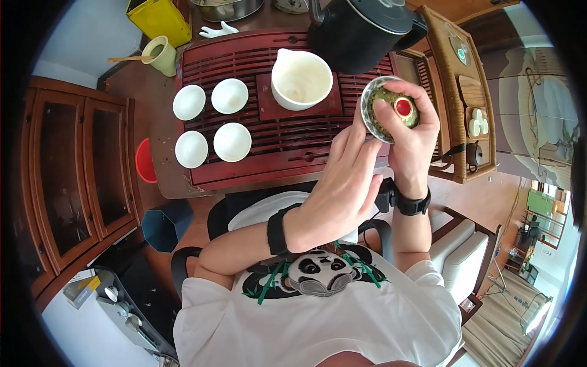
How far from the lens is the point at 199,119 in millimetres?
266

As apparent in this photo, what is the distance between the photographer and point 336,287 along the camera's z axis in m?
0.223

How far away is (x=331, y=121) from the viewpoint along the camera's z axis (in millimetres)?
307

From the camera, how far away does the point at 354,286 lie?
215 millimetres

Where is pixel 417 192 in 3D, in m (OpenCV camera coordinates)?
(0.155, 0.010, 0.211)

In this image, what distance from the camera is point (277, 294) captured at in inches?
8.65

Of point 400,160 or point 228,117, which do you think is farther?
point 228,117

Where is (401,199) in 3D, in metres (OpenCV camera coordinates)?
(0.151, 0.022, 0.247)

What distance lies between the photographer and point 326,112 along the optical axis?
300mm

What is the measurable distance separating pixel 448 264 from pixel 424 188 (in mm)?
1158

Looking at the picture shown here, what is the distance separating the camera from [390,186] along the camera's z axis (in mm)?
254

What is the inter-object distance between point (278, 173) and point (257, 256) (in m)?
0.137

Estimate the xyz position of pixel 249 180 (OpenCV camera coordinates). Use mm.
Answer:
(-84, -8, 309)

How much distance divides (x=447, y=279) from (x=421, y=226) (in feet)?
3.717

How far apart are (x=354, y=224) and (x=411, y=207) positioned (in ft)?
0.351

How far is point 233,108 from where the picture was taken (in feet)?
0.816

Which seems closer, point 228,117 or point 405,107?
point 405,107

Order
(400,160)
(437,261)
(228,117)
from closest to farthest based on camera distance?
1. (400,160)
2. (228,117)
3. (437,261)

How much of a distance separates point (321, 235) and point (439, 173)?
0.649 metres

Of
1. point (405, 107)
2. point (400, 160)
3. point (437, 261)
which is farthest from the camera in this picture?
point (437, 261)

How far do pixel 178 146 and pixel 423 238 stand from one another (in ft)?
1.410

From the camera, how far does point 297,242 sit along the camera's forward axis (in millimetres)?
203
